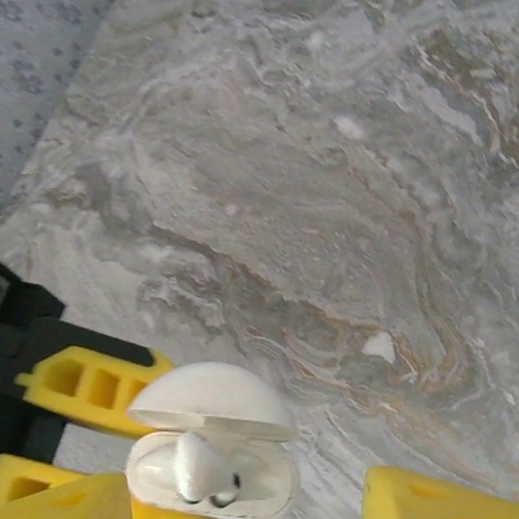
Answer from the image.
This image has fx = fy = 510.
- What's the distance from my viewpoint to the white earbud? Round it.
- 5 inches.
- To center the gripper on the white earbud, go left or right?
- Left.
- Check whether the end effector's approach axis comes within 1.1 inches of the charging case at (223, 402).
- Yes.
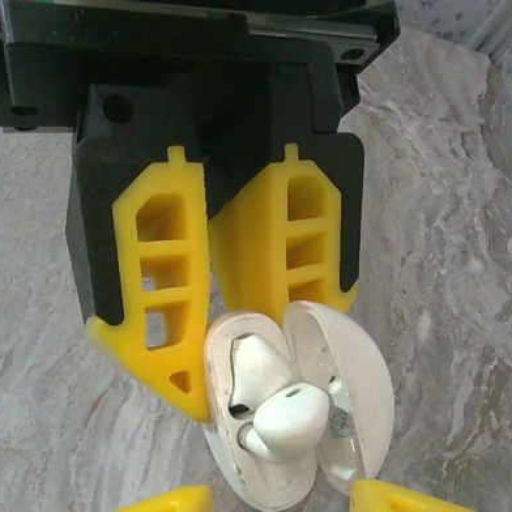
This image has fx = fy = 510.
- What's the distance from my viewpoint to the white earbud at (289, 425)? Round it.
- 4 inches.
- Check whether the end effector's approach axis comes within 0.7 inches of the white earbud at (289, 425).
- Yes.
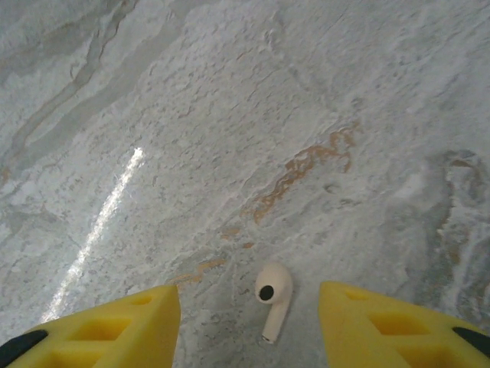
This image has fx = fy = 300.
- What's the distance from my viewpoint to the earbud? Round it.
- 5 inches.
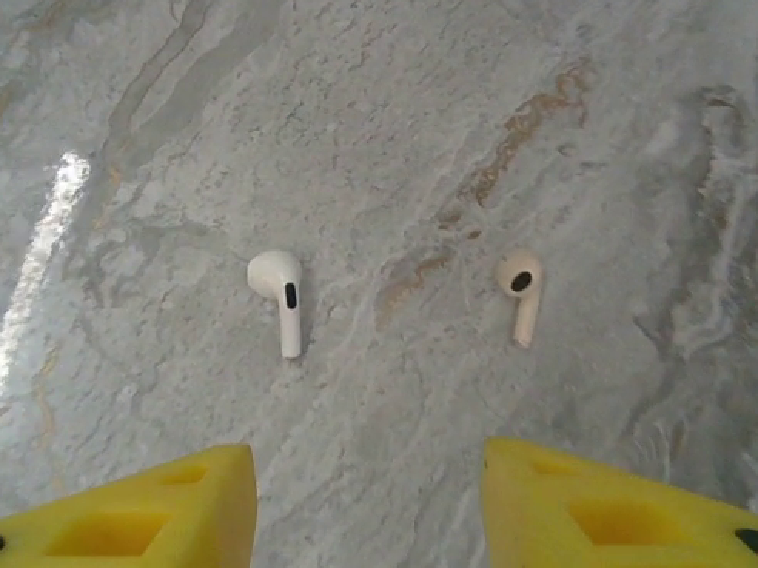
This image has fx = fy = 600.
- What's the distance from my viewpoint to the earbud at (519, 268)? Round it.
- 7 inches.
